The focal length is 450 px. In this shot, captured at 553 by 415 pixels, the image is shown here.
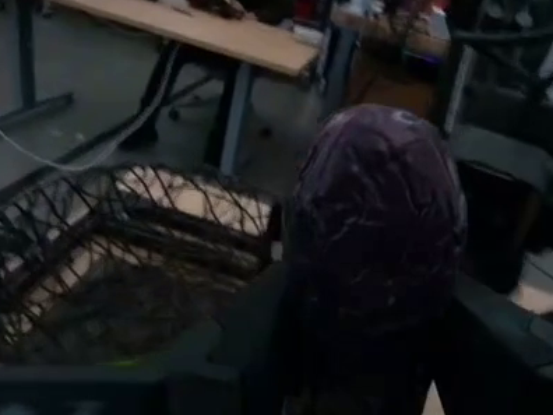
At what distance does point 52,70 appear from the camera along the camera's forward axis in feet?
10.05

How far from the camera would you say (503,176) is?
7.17 inches

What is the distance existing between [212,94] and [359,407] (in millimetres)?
3438

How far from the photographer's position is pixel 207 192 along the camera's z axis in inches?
26.15

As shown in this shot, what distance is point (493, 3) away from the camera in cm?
34.7

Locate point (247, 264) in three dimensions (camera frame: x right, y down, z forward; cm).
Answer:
(-3.3, 6.8, 54.3)

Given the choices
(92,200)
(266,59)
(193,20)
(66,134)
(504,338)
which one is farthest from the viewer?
(66,134)

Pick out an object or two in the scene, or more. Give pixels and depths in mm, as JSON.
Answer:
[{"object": "glossy purple aubergine", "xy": [376, 252], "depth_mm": 75}]

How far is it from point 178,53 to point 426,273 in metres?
2.45

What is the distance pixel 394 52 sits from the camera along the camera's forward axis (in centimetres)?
192.1

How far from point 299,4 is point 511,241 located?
6.980 ft

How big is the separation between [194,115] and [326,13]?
4.139 ft

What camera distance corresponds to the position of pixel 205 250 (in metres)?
0.56

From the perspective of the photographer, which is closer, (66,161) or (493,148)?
(493,148)

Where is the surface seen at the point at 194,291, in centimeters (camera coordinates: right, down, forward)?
(-8.9, 9.2, 50.9)

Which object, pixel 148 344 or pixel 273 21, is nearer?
pixel 148 344

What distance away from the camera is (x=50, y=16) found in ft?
13.04

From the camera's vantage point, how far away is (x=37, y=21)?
3.82 m
